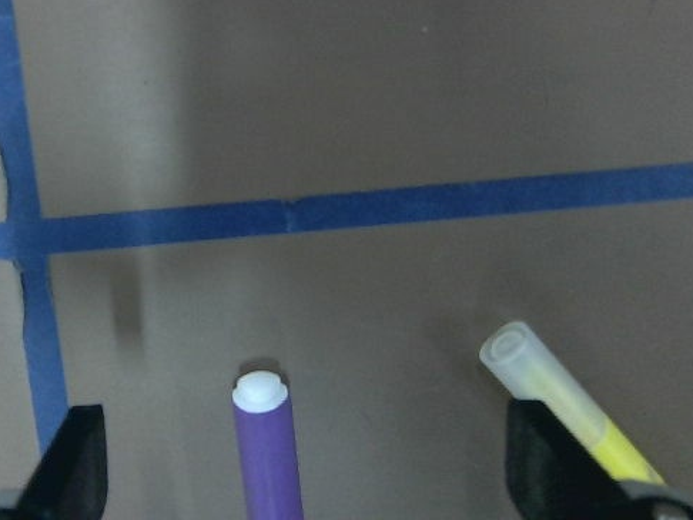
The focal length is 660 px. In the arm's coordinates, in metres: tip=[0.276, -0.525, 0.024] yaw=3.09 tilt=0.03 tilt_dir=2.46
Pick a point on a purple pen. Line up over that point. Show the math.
Purple pen: at (268, 450)
Where the gripper would land: (293, 371)
Offset right in the picture ≈ -0.008 m
Offset up in the picture ≈ -0.021 m
Picture right, in the arm's axes = (cos(yaw), sin(yaw)) = (cos(3.09), sin(3.09)) = (-0.999, 0.052)
Picture up, in the arm's axes = (-sin(yaw), cos(yaw)) = (-0.052, -0.999)
Move = offset right × picture right + offset up × picture up = -0.008 × (-0.999, 0.052) + (-0.021) × (-0.052, -0.999) = (0.009, 0.021) m
Target = tip + move = (0.276, -0.525) + (0.009, 0.021) = (0.285, -0.504) m
Distance to move = √(0.009² + 0.021²) = 0.023 m
Lined up before moving (within 0.02 m)? 0.023 ≥ 0.02, so no
